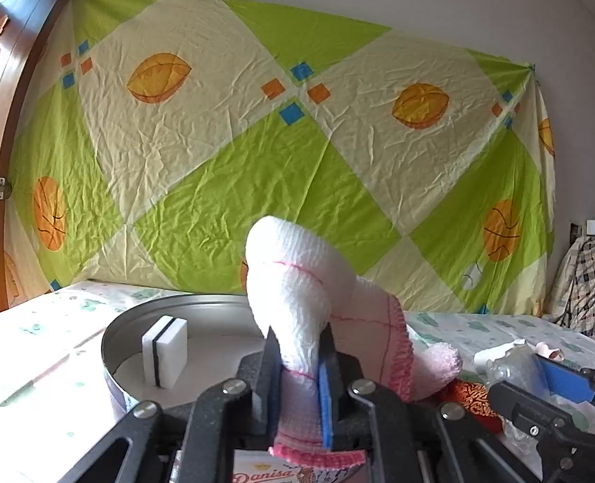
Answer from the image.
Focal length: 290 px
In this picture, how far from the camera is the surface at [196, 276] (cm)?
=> 53.9 centimeters
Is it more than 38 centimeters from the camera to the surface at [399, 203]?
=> yes
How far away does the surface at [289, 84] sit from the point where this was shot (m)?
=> 0.511 meters
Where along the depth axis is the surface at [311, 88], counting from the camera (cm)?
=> 51.5 centimeters
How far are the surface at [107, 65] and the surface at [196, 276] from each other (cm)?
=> 53.8 centimeters
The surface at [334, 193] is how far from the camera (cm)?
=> 53.7 centimeters
